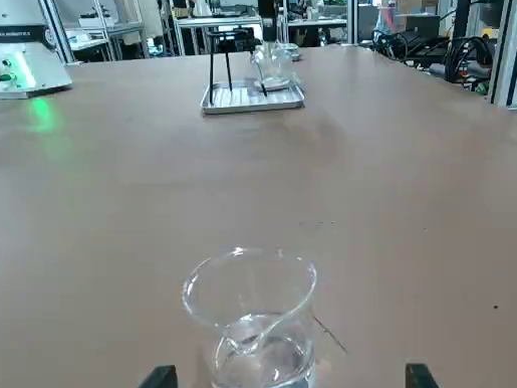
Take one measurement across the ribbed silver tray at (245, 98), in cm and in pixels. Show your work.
Physical span ~ 20.2 cm
Opposite edges: (202, 99), (301, 91)
Span in the image = sqrt((301 - 202)**2 + (99 - 91)**2) = 99 px
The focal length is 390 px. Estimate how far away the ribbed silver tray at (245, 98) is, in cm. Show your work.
Depth = focal length * physical span / span in the image = 390 * 20.2 / 99 = 79.6 cm
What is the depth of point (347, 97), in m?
0.802
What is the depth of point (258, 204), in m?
0.392
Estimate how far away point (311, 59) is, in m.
1.336
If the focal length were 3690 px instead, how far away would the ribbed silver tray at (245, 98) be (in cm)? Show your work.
Depth = focal length * physical span / span in the image = 3690 * 20.2 / 99 = 752.9 cm
